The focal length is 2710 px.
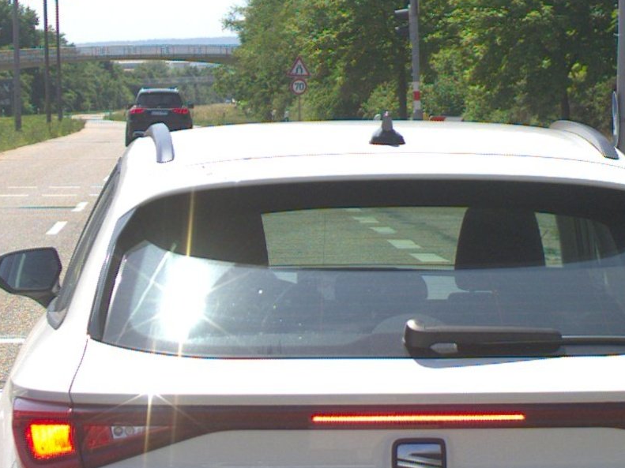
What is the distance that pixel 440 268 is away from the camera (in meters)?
5.21

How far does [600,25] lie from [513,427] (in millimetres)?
59610

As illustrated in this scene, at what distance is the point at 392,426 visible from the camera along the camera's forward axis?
4.79 m

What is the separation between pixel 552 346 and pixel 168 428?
702mm

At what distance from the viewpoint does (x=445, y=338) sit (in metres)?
5.03

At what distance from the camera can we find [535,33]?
65255 millimetres

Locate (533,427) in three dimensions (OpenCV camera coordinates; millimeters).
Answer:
(391, 339, 4815)

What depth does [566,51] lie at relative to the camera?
216 ft

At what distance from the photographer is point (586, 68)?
6435 centimetres

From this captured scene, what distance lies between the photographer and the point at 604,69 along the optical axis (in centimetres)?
6759

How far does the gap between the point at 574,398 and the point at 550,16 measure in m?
58.9

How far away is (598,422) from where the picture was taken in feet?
15.6

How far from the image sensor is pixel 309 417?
481 centimetres

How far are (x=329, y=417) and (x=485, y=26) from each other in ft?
224

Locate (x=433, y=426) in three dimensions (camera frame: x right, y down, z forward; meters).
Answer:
(0.21, 0.34, 4.78)

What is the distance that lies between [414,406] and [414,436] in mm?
52

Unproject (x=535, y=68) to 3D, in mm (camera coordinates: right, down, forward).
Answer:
(5247, -3888, 63891)
